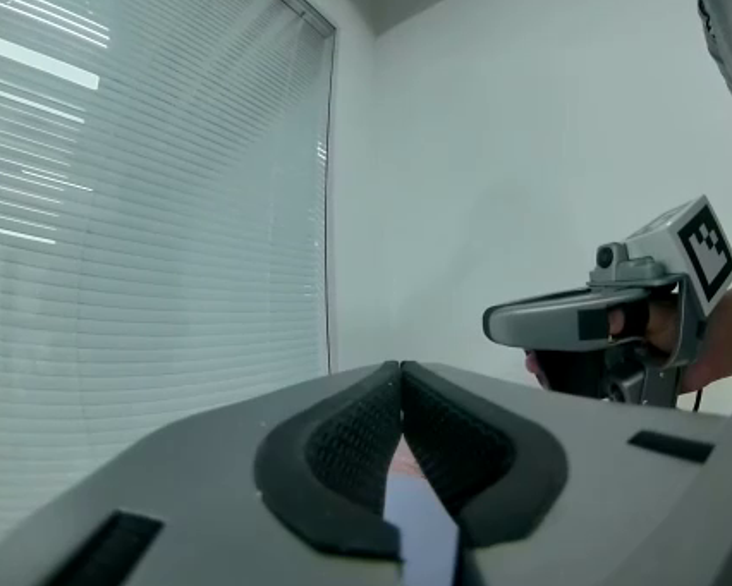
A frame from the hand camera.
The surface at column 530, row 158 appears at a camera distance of 61.5 centimetres.
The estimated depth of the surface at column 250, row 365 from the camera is 54.7 centimetres.
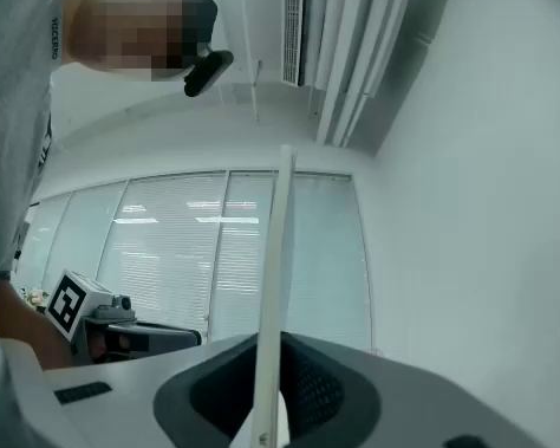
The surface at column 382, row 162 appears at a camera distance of 148.9 centimetres.
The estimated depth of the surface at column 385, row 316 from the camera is 100.9 centimetres.
